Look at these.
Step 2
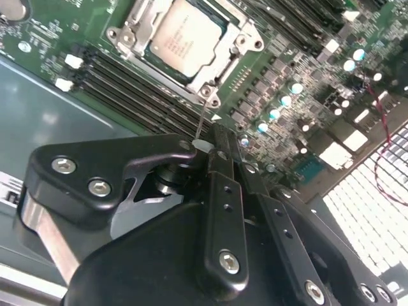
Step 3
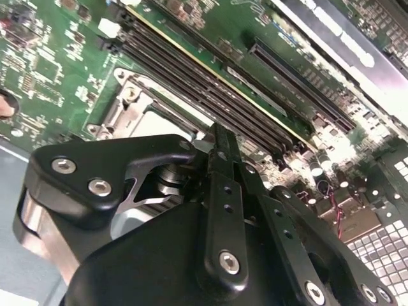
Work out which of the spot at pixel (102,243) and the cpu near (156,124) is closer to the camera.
the spot at pixel (102,243)
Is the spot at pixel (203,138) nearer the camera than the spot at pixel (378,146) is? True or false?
true
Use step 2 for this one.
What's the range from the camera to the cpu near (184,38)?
18.4 cm
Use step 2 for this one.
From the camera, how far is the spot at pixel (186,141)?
11.5 cm
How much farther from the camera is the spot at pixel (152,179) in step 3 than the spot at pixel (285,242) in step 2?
3.3 cm
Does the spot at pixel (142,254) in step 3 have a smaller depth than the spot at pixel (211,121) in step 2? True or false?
true
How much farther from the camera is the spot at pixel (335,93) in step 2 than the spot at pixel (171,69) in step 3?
3.4 cm
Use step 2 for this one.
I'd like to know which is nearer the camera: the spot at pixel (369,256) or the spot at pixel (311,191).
the spot at pixel (369,256)
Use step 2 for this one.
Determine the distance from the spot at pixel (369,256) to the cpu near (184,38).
19.4 cm
